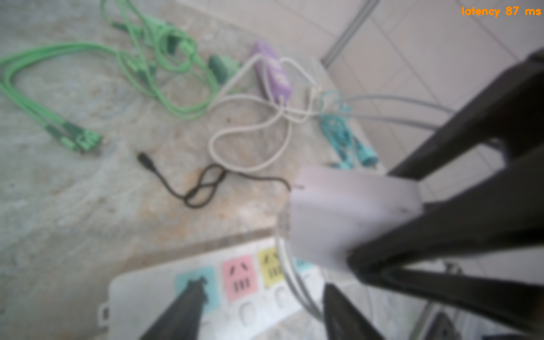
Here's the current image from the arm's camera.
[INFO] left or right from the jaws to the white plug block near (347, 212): Right.
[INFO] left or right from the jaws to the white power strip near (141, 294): Left.
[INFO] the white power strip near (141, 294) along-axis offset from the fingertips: 35 mm.
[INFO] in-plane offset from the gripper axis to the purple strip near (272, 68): Right 25 mm, up 107 mm.
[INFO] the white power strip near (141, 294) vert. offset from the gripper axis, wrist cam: Down 52 mm.
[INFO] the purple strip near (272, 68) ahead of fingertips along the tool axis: 397 mm.
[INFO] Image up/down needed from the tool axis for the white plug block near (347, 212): Up.
